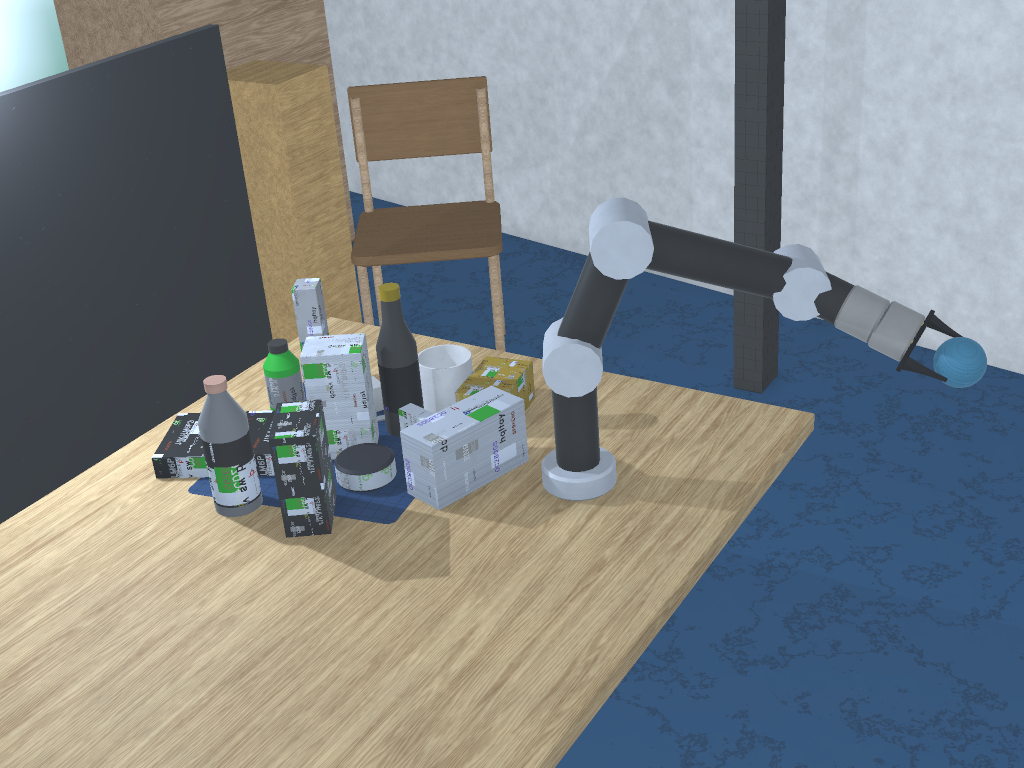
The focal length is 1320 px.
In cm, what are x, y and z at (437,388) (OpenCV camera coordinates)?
(-11.3, 0.7, 200.3)

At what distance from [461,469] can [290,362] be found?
0.39 m

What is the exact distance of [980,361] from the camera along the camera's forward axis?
5.558 ft

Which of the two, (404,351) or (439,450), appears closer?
(439,450)

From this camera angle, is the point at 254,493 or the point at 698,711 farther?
the point at 698,711

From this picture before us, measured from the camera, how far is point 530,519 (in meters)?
1.75

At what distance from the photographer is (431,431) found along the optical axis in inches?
69.95

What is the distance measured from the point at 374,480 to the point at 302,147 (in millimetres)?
2336

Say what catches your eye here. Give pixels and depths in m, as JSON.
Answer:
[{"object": "box", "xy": [464, 446], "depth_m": 1.784}, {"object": "bottle", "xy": [282, 374], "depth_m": 2.022}]

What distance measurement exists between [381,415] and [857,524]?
161.7cm

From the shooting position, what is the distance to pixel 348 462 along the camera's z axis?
185.0 centimetres

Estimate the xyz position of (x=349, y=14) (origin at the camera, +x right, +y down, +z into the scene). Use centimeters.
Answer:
(-65.4, -148.8, 531.9)

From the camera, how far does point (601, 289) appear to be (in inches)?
65.34

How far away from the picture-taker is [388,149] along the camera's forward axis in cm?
405.0

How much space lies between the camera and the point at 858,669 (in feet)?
9.04

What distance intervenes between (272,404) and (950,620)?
1633 mm

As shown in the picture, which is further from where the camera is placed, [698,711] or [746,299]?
[746,299]

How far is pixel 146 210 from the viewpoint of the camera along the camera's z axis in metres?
2.18
